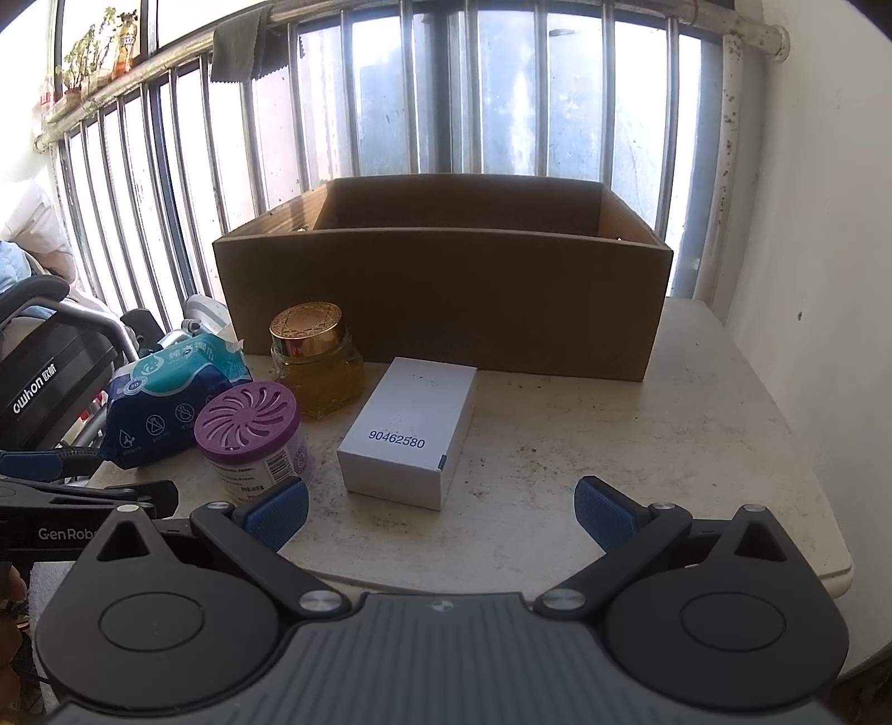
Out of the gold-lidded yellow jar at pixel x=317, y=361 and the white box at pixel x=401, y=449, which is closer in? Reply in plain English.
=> Of the gold-lidded yellow jar at pixel x=317, y=361 and the white box at pixel x=401, y=449, the shallower in depth is the white box.
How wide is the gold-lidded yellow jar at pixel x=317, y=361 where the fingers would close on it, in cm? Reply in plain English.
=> The estimated width of the gold-lidded yellow jar at pixel x=317, y=361 is 6.0 centimetres.
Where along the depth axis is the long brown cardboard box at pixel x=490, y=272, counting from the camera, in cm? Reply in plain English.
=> From the viewpoint of this photo, the long brown cardboard box at pixel x=490, y=272 is 29.0 centimetres away.
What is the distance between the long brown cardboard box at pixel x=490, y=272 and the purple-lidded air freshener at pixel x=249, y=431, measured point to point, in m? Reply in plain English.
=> distance from the long brown cardboard box at pixel x=490, y=272 to the purple-lidded air freshener at pixel x=249, y=431 is roughly 0.193 metres
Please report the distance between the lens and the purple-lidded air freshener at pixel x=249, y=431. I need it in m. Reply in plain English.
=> From where the picture was taken, the purple-lidded air freshener at pixel x=249, y=431 is about 0.216 metres away.
